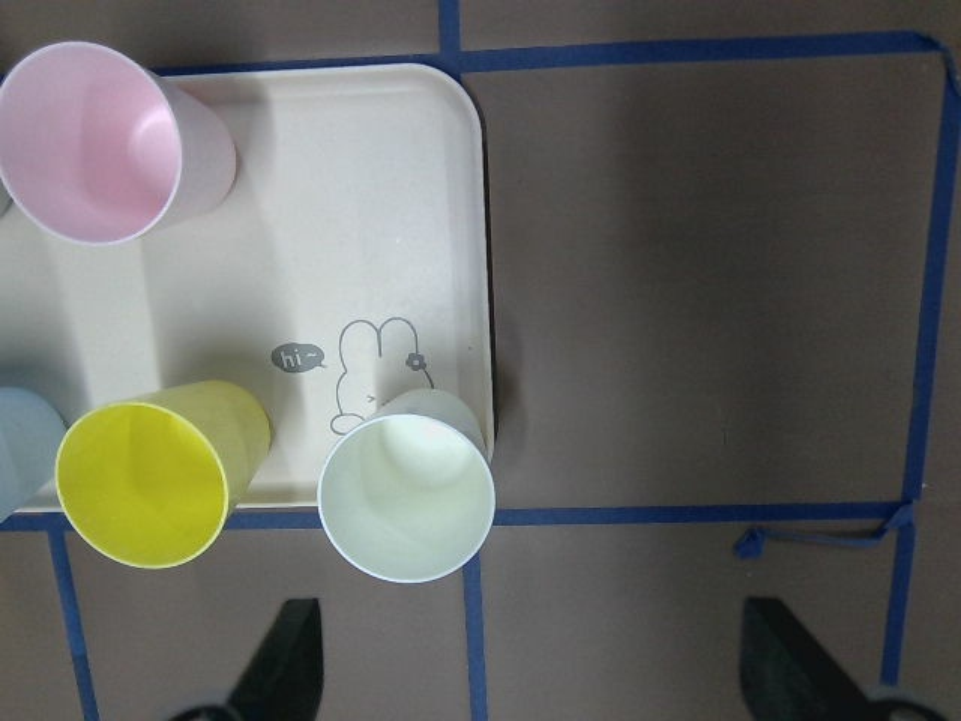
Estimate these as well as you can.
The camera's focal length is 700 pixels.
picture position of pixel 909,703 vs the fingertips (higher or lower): lower
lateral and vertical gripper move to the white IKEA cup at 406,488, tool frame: 5.6 cm left, then 3.5 cm down
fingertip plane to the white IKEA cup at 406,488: 21.3 cm
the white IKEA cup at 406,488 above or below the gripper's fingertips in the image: above
